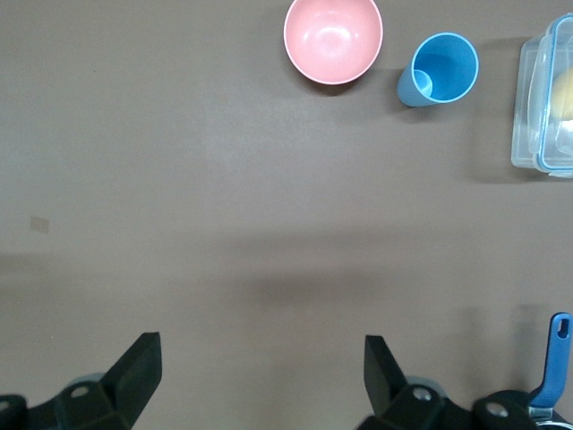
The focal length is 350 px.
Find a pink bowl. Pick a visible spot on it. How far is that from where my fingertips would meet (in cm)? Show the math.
Where the fingertips would meet: at (265, 342), depth ≈ 16.4 cm
Pink bowl: at (333, 36), depth ≈ 50.6 cm
Forward = object depth - fingertip depth = 50.6 - 16.4 = 34.2 cm
Right of the fingertips ≈ 7.7 cm
Down from the fingertips ≈ -32.4 cm
Straight-line distance = sqrt(forward^2 + right^2 + down^2) = sqrt(34.2^2 + 7.7^2 + (-32.4)^2) = 47.7 cm
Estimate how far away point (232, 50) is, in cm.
52.1
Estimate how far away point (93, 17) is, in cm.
51.6
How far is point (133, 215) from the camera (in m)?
0.555
